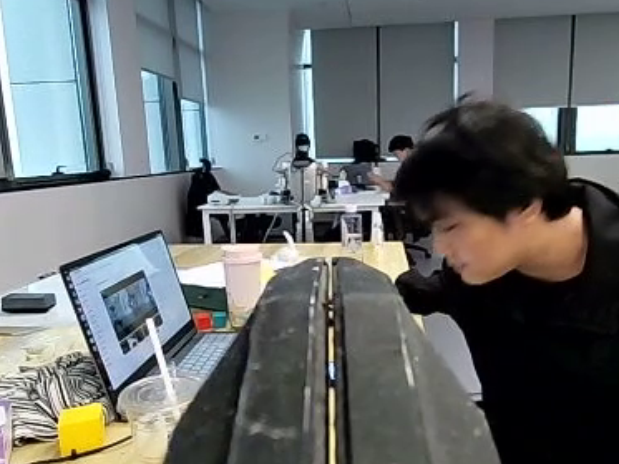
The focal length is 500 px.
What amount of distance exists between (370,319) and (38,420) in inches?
30.91

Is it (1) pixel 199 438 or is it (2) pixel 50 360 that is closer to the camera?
(1) pixel 199 438

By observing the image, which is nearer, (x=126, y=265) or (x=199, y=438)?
(x=199, y=438)

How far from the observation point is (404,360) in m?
0.065

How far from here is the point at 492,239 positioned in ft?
2.151

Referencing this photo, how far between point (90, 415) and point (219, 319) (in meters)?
0.473

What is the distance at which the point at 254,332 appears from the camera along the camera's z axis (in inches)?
2.82

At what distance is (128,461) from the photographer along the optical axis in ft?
2.068

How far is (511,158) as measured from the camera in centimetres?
61.2

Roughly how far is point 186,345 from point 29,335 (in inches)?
14.08

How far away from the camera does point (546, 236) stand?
0.673m

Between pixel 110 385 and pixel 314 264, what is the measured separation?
767 mm

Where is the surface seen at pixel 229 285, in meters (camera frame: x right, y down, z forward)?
(-0.179, 0.122, 1.130)

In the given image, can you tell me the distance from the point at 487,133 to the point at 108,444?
0.637 meters

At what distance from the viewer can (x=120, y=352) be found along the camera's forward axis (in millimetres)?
810

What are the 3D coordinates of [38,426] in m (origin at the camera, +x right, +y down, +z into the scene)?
(-0.375, 0.271, 0.696)

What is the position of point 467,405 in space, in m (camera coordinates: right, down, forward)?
(0.020, 0.022, 0.062)

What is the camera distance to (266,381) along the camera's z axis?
0.208ft

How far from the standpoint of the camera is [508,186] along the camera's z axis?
2.022 feet
